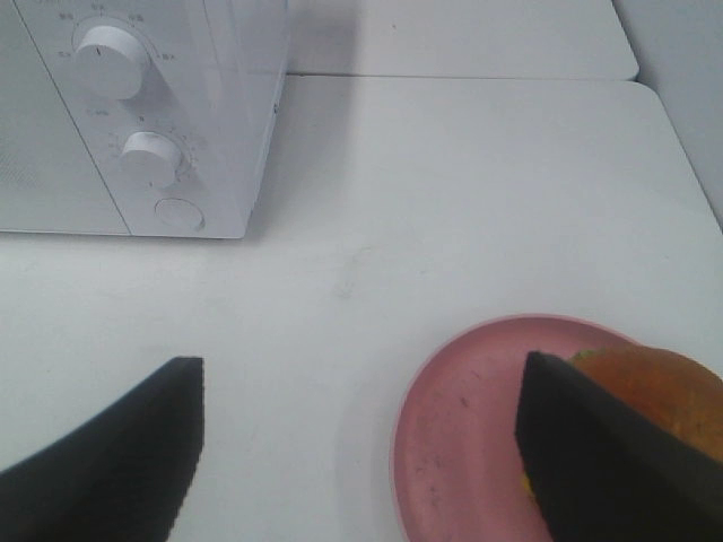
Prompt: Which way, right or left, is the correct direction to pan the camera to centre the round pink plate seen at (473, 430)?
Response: right

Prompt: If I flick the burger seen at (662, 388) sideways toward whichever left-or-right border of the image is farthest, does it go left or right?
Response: left

